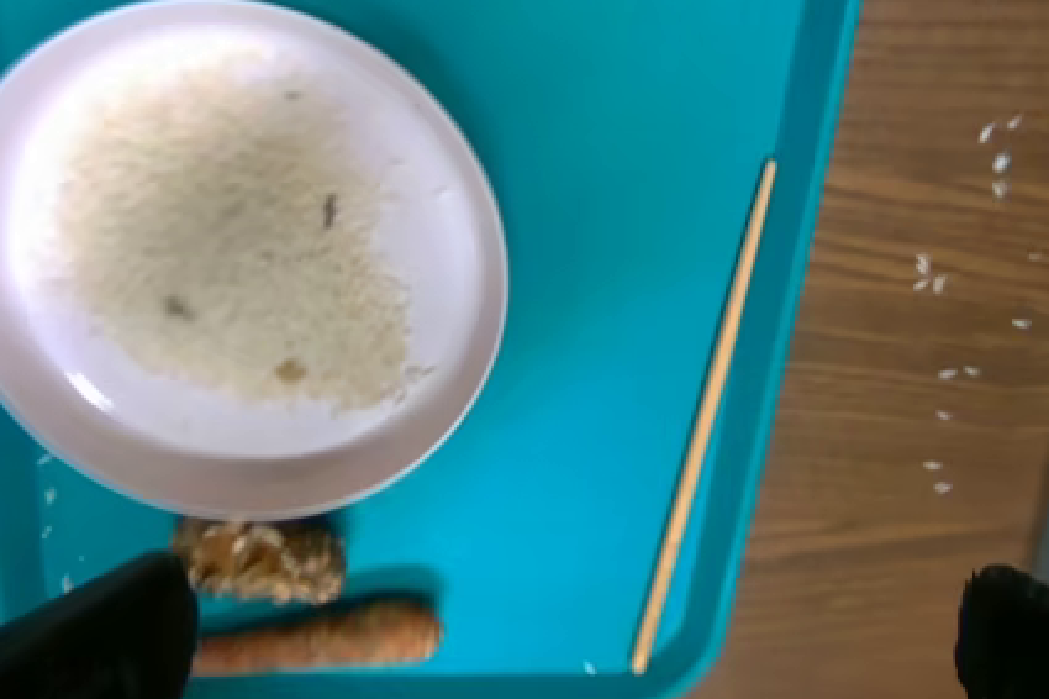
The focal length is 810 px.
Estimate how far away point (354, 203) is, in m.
0.291
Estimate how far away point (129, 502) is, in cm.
31.7
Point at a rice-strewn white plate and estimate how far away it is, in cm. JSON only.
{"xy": [208, 450], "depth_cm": 30.9}
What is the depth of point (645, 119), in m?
0.301
